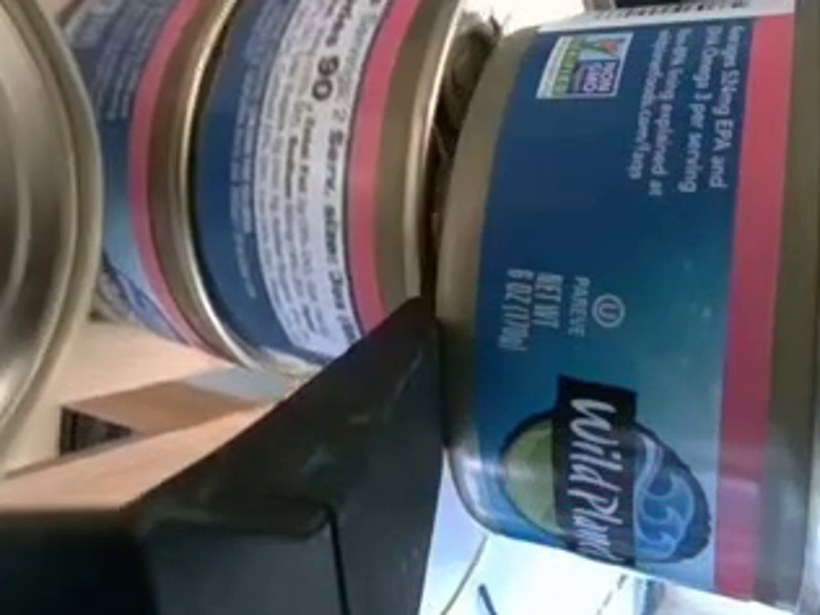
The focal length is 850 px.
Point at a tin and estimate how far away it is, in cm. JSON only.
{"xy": [650, 203], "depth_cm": 9.0}
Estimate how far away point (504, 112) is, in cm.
9.9
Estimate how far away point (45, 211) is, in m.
0.113
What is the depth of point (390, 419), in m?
0.076
